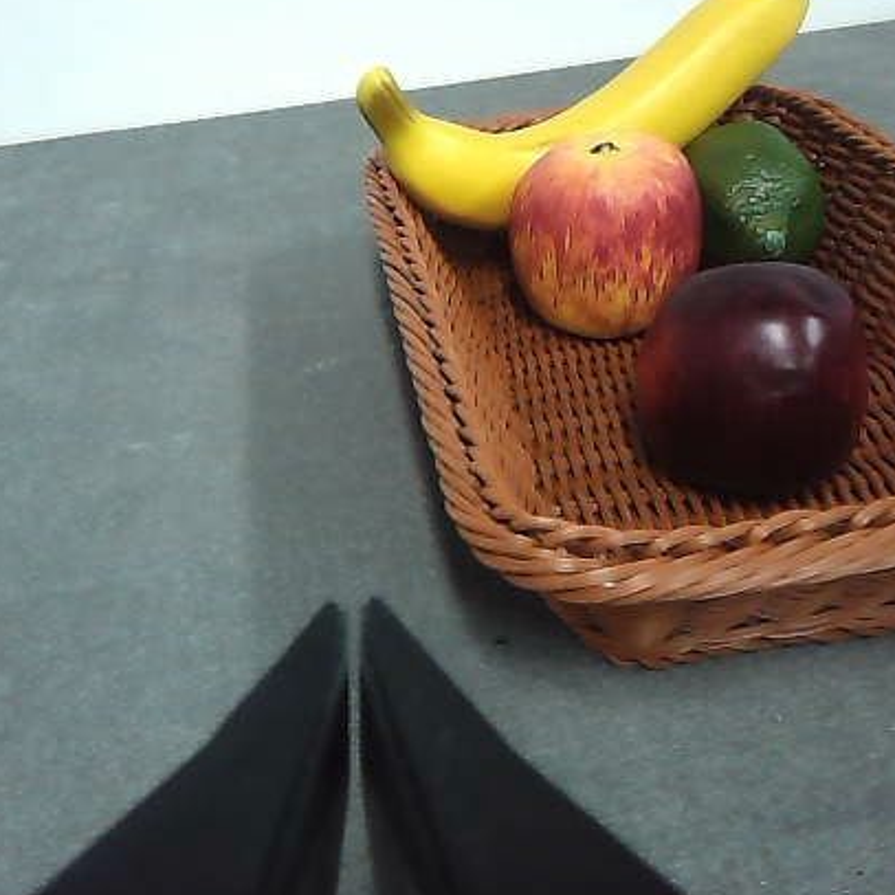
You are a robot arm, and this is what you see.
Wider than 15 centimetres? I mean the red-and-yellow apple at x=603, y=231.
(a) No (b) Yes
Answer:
(a)
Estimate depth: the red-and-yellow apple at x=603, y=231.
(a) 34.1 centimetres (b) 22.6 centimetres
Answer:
(a)
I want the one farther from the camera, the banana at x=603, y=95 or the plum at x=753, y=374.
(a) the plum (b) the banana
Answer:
(b)
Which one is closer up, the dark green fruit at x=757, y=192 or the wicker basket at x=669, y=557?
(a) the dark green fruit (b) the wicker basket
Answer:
(b)
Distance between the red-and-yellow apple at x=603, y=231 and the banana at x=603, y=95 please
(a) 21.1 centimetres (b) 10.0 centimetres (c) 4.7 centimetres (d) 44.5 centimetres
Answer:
(b)
